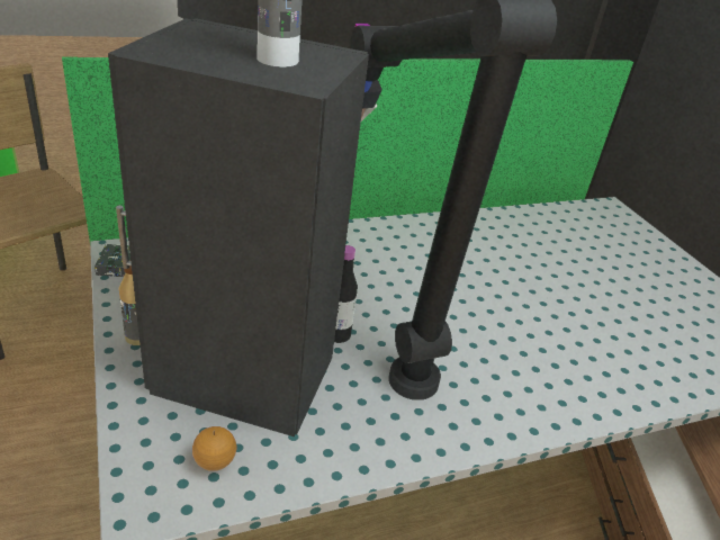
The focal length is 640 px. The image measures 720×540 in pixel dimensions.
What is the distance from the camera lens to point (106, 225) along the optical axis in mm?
1782

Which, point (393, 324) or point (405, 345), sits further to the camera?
point (393, 324)

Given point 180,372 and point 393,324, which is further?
point 393,324

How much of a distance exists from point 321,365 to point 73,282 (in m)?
1.714

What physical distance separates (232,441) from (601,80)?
1660mm

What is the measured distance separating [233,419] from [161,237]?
394 mm

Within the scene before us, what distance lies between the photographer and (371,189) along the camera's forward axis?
2.014 meters

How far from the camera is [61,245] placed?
2589mm

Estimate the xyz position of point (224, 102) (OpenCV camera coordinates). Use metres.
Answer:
(-0.183, -0.225, 0.864)

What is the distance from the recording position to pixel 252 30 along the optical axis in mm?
1040

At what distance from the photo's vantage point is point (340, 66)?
0.943m

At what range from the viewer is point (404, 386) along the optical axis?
1.295 metres

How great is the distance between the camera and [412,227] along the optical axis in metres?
1.874

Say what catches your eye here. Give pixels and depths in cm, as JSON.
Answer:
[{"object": "box", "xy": [110, 261], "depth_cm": 152.9}]

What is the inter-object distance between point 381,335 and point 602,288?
665 millimetres

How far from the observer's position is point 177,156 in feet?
3.054

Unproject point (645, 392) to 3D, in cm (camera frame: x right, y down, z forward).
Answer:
(62.7, 26.8, 141.0)

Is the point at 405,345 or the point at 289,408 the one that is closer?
the point at 289,408
